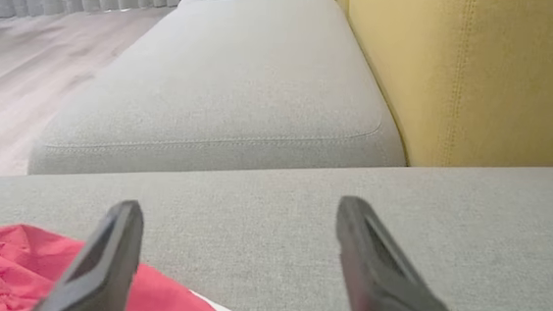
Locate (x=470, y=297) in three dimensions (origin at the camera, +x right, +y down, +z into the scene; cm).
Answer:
(12.4, 9.2, 31.7)

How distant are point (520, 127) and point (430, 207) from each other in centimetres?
23.2

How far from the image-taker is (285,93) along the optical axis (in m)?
0.74

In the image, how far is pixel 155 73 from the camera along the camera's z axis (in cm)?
84.7

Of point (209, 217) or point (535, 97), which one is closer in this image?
point (209, 217)

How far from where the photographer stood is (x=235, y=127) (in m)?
0.68

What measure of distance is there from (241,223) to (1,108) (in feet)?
5.94

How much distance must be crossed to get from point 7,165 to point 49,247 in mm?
1240

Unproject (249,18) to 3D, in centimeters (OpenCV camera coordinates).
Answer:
(-7.1, -35.2, 125.2)

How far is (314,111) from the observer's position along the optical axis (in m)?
0.71

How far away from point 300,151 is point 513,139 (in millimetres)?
255

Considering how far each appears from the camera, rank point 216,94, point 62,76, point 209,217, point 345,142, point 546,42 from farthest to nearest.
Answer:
point 62,76
point 216,94
point 345,142
point 546,42
point 209,217

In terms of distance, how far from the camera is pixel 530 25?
1.741ft

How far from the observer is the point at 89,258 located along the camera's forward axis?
8.9cm

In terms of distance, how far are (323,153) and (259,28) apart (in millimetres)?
562

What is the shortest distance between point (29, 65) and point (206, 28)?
5.483 feet

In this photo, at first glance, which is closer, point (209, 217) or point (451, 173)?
point (209, 217)

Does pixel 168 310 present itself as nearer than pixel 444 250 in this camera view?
Yes

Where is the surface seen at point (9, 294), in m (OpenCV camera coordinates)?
(-0.136, 0.071, 0.231)

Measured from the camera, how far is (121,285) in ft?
0.28

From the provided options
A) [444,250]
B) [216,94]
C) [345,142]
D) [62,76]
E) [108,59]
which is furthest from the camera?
[108,59]

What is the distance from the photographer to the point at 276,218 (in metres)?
0.41

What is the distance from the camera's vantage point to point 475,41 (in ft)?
1.82
